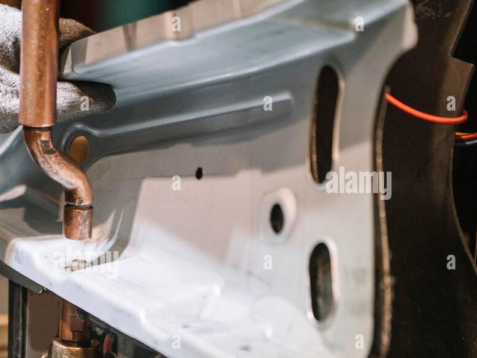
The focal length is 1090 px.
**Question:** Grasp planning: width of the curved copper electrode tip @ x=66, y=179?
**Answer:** 2.6 centimetres

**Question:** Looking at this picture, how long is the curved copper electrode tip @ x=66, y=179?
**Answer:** 11.3 centimetres

